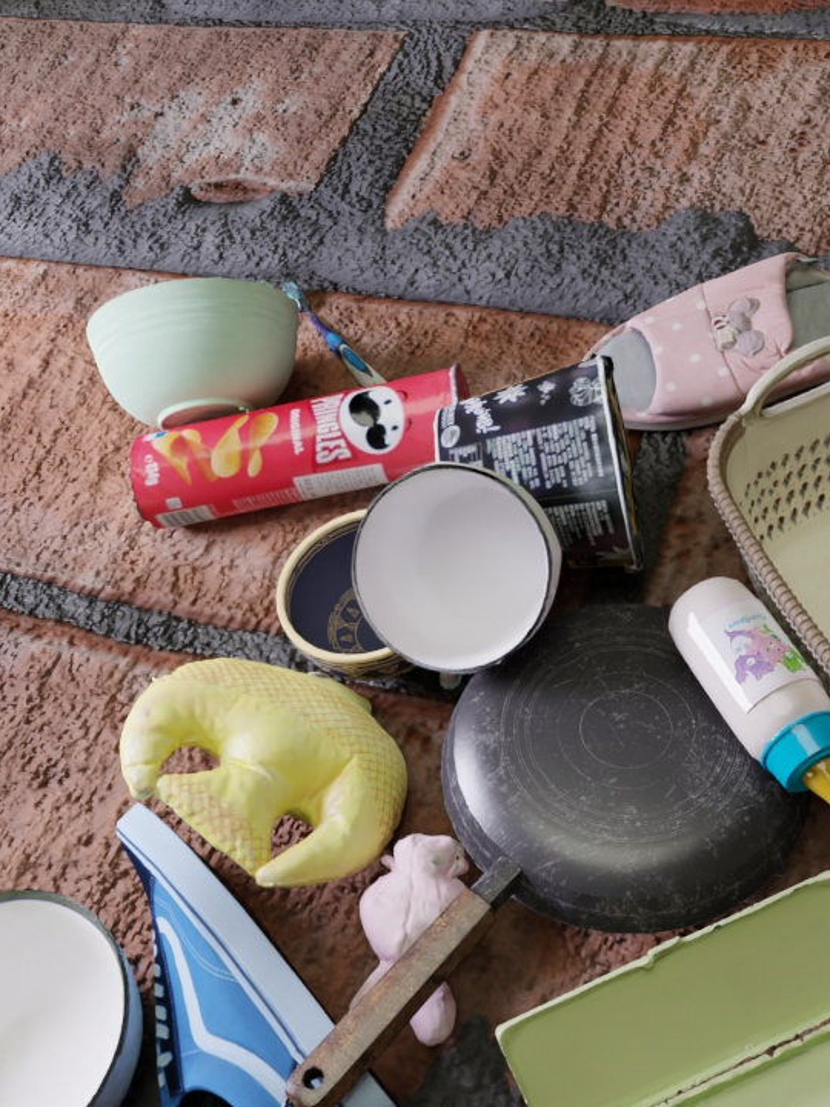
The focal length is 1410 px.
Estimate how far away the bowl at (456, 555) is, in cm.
78.8
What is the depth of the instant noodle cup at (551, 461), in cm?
86.6
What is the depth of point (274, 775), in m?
0.783
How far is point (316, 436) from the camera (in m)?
0.929
